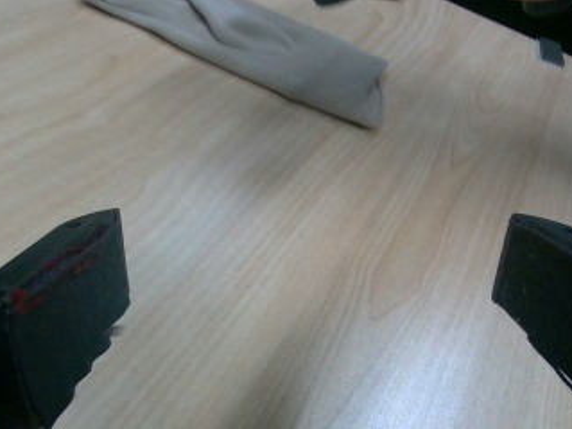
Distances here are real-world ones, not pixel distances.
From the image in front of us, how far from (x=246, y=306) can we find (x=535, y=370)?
5.29 inches

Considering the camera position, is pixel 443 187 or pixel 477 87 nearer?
pixel 443 187

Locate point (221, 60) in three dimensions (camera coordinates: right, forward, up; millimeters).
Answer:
(-45, 268, 107)

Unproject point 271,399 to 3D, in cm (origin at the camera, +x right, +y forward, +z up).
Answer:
(-0.6, 15.0, -7.2)

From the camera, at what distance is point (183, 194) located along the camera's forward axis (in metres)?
0.20

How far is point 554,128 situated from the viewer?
0.30 meters

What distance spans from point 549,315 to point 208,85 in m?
0.23

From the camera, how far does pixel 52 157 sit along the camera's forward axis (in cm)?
19.8

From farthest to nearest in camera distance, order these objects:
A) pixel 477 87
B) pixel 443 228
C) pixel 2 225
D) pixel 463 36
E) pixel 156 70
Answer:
pixel 463 36 → pixel 477 87 → pixel 156 70 → pixel 443 228 → pixel 2 225

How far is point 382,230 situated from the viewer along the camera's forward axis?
211 millimetres

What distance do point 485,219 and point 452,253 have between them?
0.04m

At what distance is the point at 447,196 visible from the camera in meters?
0.23

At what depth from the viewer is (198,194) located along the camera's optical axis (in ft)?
0.66

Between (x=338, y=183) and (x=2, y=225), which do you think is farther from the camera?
(x=338, y=183)

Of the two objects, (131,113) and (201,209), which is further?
(131,113)

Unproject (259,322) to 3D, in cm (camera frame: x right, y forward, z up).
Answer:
(-1.2, 16.7, -4.6)

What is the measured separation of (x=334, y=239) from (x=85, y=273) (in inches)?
5.73

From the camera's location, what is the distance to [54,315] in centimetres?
6.1

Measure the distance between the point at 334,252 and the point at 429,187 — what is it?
0.08 m

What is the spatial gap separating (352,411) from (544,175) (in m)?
0.21

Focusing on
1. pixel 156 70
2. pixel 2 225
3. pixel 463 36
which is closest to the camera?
pixel 2 225

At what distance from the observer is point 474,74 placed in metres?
0.33

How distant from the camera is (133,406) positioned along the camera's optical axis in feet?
0.46
